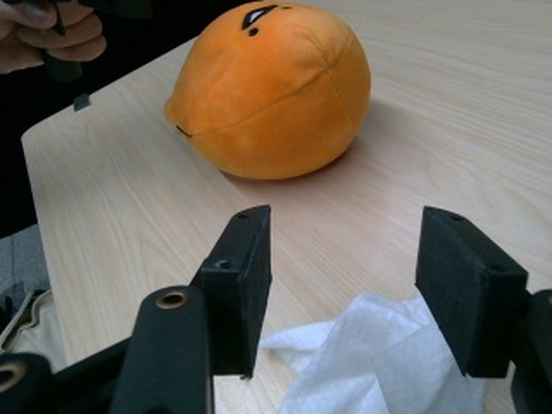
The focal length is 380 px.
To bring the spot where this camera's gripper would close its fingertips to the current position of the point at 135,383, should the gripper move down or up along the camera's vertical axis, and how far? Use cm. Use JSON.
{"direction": "down", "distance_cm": 1.7}

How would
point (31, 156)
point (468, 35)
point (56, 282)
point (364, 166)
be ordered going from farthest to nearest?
1. point (31, 156)
2. point (468, 35)
3. point (56, 282)
4. point (364, 166)

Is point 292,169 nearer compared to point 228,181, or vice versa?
point 292,169

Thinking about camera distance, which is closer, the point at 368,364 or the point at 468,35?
the point at 368,364

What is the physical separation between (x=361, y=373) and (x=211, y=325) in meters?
0.097

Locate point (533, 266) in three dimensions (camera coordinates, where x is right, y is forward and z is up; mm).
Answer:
(124, 170, -29)

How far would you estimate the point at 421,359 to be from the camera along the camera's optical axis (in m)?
0.134

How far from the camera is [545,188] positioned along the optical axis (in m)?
0.195

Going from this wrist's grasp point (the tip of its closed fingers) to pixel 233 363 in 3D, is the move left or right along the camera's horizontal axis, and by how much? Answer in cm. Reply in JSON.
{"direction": "left", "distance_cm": 2.7}

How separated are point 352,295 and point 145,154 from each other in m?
0.268

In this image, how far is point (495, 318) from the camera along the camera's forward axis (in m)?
0.068

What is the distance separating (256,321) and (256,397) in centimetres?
11.3

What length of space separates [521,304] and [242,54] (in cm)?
18.6

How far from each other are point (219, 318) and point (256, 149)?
163 mm

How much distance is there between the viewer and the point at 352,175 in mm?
258

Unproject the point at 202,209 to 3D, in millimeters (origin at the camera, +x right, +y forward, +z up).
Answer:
(-54, 287, -2)

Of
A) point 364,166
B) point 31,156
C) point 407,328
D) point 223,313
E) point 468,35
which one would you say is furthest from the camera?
point 31,156

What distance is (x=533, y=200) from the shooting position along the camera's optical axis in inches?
7.61

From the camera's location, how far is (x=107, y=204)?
0.337 m

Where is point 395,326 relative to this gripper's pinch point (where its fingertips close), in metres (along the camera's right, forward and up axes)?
(0.028, 0.032, -0.040)

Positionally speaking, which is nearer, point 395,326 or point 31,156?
point 395,326

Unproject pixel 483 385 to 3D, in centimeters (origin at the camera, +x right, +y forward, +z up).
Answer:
(7.8, 13.4, -6.7)

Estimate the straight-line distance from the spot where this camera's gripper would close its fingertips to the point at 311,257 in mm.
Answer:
112

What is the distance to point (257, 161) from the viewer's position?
0.771ft

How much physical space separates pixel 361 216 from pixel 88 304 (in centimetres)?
18.8

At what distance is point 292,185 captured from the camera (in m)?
0.272

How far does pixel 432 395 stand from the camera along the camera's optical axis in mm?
131
